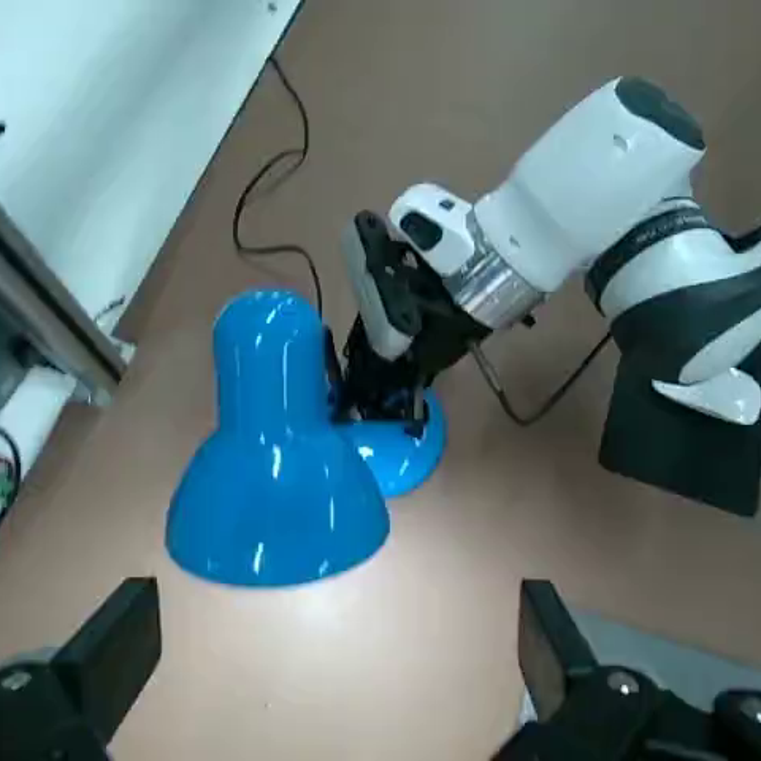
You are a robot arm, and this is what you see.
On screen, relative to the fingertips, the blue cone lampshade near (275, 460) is higher.
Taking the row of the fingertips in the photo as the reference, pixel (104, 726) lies below it.
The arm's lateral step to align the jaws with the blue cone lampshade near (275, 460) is 4.1 centimeters left.
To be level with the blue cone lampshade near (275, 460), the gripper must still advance 13.4 centimeters.
